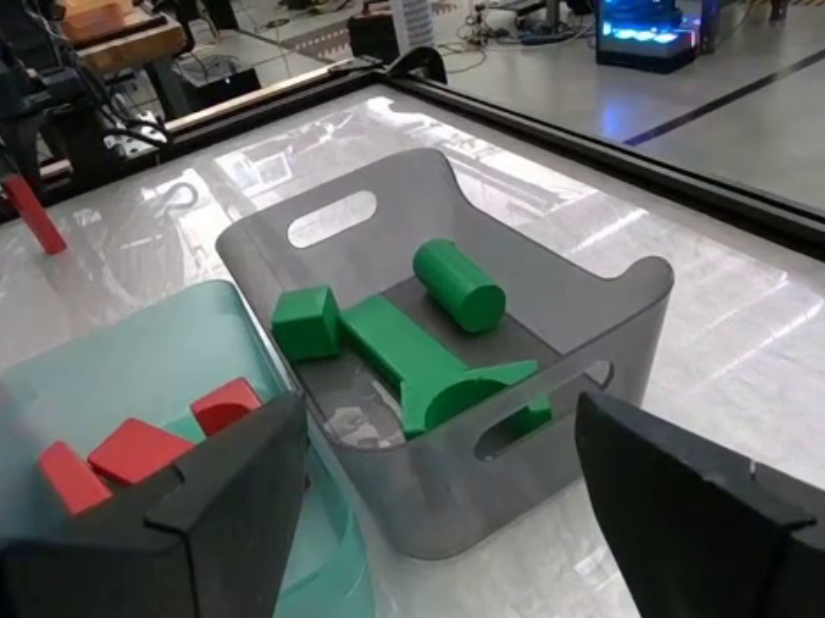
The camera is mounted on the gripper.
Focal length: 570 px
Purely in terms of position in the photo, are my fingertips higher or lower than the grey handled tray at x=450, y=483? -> higher
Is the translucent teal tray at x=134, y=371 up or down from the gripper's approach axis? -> down
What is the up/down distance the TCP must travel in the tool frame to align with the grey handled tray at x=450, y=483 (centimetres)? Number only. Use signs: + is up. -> -6.4
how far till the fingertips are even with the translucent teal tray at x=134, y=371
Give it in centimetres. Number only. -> 16.8
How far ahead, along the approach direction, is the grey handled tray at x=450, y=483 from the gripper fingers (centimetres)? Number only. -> 6.3
